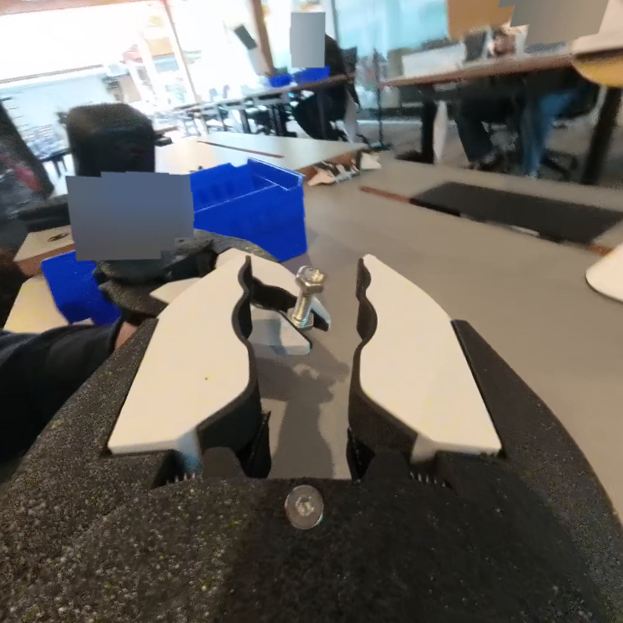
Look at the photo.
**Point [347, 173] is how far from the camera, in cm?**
The camera is 64.1 centimeters from point [347, 173].

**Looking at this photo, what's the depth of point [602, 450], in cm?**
19.0 centimeters.

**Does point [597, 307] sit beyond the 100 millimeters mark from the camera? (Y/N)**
Y

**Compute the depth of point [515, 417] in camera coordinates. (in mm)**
Its depth is about 68 millimeters.

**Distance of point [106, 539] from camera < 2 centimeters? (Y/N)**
N

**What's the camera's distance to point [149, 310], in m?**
Close to 0.164 meters.

